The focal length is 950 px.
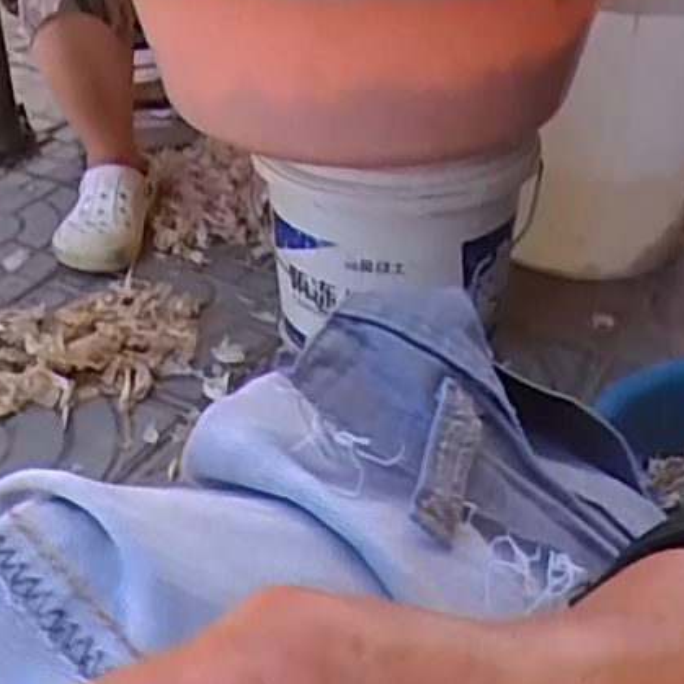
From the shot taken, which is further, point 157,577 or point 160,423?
point 160,423

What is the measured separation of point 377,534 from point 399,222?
557mm

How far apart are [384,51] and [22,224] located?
657 millimetres

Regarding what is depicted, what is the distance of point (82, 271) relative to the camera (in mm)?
1057

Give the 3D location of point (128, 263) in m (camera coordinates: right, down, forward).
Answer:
(-0.235, -0.086, 1.056)

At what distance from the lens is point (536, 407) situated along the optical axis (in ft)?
1.06

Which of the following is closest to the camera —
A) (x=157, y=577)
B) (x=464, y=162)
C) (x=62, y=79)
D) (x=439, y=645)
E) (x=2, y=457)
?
(x=439, y=645)

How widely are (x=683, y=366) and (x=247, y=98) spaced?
0.40m

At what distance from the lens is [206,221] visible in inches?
44.52

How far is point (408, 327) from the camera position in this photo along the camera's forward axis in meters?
0.29

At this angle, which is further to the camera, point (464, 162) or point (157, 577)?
point (464, 162)

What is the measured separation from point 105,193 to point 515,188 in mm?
513

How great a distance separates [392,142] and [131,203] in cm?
48.0

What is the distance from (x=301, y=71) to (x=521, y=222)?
26.2 centimetres

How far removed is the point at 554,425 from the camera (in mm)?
324

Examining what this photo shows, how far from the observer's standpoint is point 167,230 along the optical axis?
1.10 m

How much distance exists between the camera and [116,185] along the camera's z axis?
1.10m

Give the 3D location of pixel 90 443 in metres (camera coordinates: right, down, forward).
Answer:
(-0.228, 0.092, 0.868)

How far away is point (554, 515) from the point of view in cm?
27.0

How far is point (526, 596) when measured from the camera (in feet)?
0.78

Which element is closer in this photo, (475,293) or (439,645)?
(439,645)

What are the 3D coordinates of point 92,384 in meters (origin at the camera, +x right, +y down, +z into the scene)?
(-0.238, 0.041, 0.915)

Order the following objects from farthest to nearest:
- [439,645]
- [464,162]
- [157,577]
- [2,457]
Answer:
[2,457], [464,162], [157,577], [439,645]
